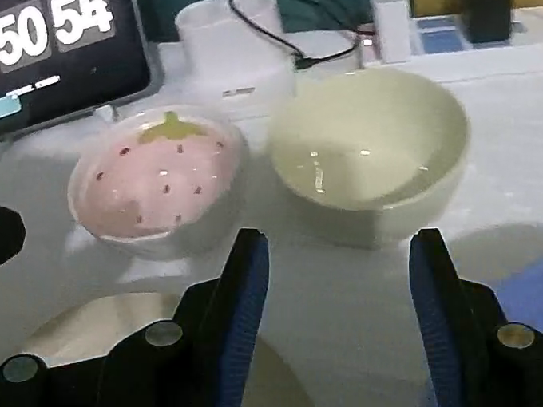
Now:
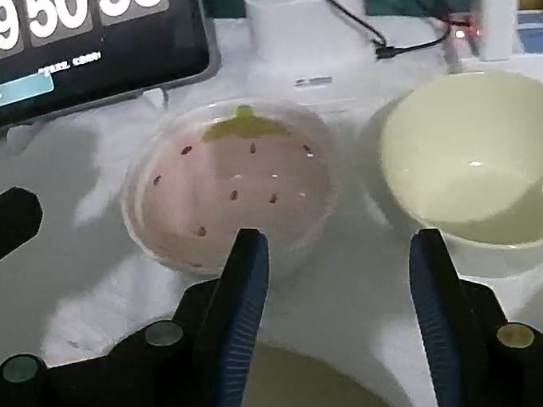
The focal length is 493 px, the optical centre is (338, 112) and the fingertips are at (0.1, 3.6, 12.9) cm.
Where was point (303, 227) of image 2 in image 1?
[224, 214]
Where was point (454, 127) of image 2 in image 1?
[346, 121]
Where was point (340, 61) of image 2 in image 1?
[262, 73]
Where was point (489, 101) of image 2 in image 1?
[374, 96]
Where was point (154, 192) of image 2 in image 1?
[97, 187]
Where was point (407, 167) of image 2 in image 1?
[307, 158]
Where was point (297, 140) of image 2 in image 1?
[213, 139]
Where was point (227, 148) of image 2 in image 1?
[158, 149]
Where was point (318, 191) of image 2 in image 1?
[234, 183]
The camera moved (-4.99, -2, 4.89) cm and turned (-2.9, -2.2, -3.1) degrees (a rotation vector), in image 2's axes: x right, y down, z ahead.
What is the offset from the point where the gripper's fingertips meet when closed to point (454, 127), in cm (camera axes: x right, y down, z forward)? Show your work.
In image 1: (346, 121)
Lens distortion: small
Without the rotation = (346, 121) rotated by (2.9, 2.2, 3.1) degrees = (365, 97)
Shift in x = 365 - 454 = -89 px
Pixels from centre = 365 - 338 = 27 px
Depth = (focal length × move right - pixels from centre × move ahead) / shift = (493 × (-4.99) - 27 × 4.89) / (-89) = (-2460.07 - 132.03) / (-89) = -2592.1 / (-89) = 29.1 cm
Right of the camera ≈ 7.0 cm
Down from the camera ≈ 0.9 cm
Offset = (right, down, depth) - fingertips = (7.0, 0.9, 29.1) - (0.1, 3.6, 12.9) = (6.9, -2.7, 16.2) cm
Is that point where the fingertips would close? no
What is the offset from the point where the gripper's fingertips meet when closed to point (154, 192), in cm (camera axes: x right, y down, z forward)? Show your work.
In image 1: (97, 187)
Lens distortion: large, but it mostly cancels out here
Without the rotation = (97, 187) rotated by (2.9, 2.2, 3.1) degrees = (118, 148)
Shift in y = 148 - 192 = -44 px
Pixels from centre = 148 - 112 = 36 px
Depth = (focal length × move down - pixels from centre × move ahead) / shift = (493 × (-2) - 36 × 4.89) / (-44) = (-986 - 176.04) / (-44) = -1162.04 / (-44) = 26.4 cm
Right of the camera ≈ -10.5 cm
Down from the camera ≈ 4.6 cm
Offset = (right, down, depth) - fingertips = (-10.5, 4.6, 26.4) - (0.1, 3.6, 12.9) = (-10.6, 1.0, 13.5) cm
Is that point where the fingertips would close? no
